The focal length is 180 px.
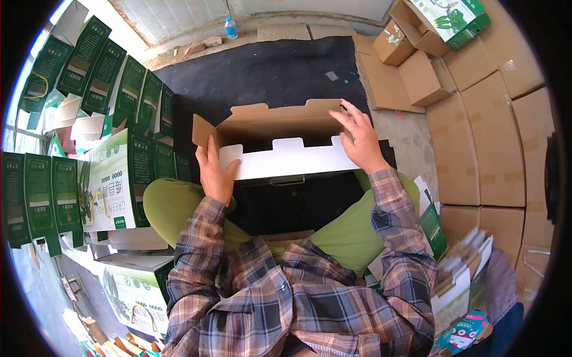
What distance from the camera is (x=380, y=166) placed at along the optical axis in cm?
31.7

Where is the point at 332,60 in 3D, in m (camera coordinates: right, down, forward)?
(0.275, -0.620, 0.794)

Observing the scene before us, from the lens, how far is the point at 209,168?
1.156 feet

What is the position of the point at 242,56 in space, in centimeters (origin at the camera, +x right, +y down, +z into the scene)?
(-19.8, -63.0, 78.4)

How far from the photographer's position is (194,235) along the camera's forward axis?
322 millimetres

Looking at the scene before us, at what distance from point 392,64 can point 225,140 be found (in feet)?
3.25

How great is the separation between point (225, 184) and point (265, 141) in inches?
5.55

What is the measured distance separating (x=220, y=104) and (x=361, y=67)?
74.9cm

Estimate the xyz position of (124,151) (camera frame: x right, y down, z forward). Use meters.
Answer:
(-0.415, -0.069, 0.348)

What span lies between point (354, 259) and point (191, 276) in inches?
14.19

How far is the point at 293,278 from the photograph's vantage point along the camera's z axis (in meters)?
0.28

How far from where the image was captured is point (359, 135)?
32.1 cm

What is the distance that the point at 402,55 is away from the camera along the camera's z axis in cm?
65.0

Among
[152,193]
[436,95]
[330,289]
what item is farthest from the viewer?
[436,95]

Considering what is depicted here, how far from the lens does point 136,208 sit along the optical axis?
14.03 inches

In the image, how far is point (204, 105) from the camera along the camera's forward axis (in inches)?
31.70

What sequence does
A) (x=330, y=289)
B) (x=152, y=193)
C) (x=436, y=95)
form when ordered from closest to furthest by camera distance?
1. (x=330, y=289)
2. (x=152, y=193)
3. (x=436, y=95)

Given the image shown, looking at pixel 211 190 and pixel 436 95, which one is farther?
pixel 436 95

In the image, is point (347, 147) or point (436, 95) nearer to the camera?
point (347, 147)

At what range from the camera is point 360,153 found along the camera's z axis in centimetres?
32.6

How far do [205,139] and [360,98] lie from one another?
0.80 m

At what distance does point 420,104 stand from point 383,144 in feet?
1.22
